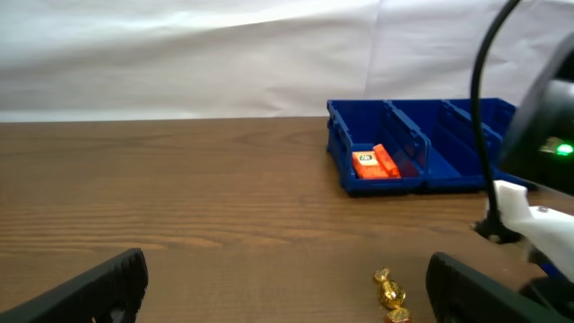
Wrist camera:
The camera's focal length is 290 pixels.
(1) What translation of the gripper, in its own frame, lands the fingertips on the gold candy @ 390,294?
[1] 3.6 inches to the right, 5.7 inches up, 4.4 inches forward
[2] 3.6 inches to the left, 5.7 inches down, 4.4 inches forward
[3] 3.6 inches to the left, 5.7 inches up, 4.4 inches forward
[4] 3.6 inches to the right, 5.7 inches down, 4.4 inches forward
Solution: [4]
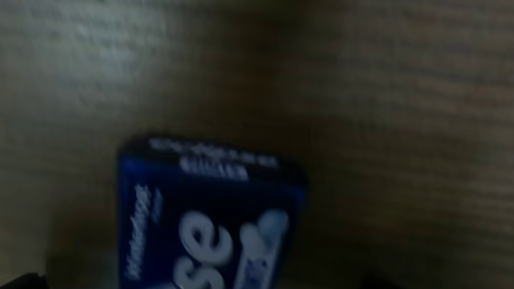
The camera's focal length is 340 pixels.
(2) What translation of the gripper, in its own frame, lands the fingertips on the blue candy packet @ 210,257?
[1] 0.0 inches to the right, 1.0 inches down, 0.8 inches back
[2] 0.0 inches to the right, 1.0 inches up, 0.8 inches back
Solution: [2]
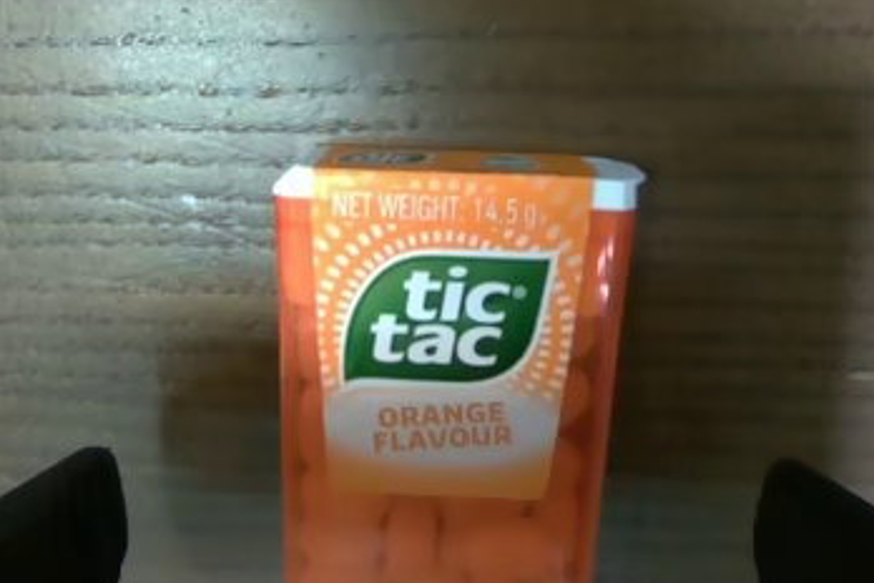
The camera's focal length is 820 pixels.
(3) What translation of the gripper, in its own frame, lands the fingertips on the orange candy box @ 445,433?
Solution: 0.1 inches to the right, 0.6 inches up, 0.1 inches back.
